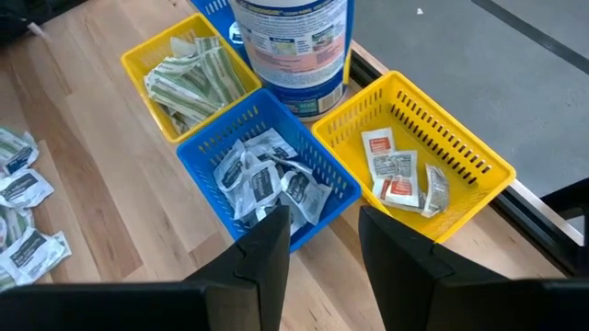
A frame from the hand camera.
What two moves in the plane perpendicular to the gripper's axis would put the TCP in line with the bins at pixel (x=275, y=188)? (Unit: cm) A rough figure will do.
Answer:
Left: 3 cm; down: 6 cm
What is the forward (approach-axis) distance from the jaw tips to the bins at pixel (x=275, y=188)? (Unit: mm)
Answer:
152 mm
